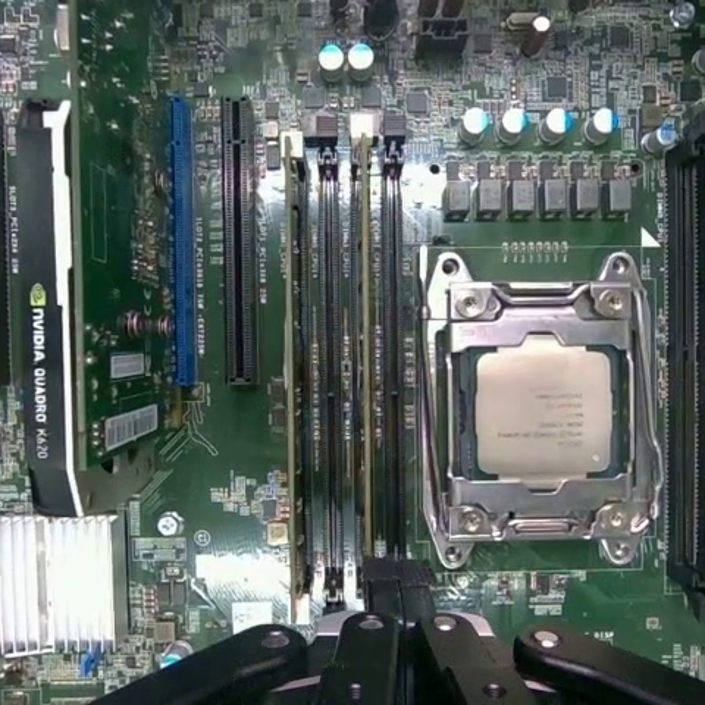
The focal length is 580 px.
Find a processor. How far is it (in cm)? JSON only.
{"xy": [545, 416], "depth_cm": 18.4}
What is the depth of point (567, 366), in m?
0.18
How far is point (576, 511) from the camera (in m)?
0.19
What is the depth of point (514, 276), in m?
0.19
